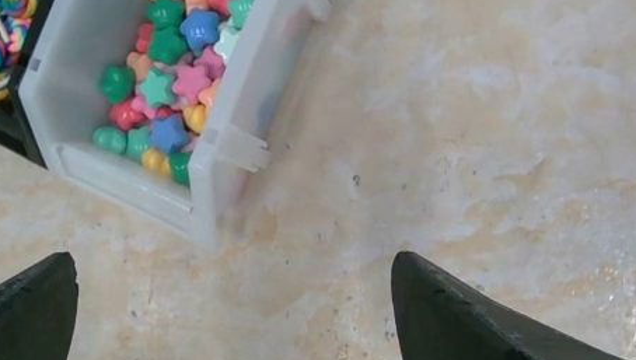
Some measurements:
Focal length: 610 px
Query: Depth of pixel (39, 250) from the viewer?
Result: 38.3 cm from the camera.
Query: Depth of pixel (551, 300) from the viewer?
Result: 30.5 cm from the camera.
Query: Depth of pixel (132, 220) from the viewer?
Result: 36.8 cm from the camera.
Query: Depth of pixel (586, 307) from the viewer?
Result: 30.1 cm from the camera.
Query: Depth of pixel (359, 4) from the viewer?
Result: 34.7 cm from the camera.
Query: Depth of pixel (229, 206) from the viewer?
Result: 35.2 cm from the camera.
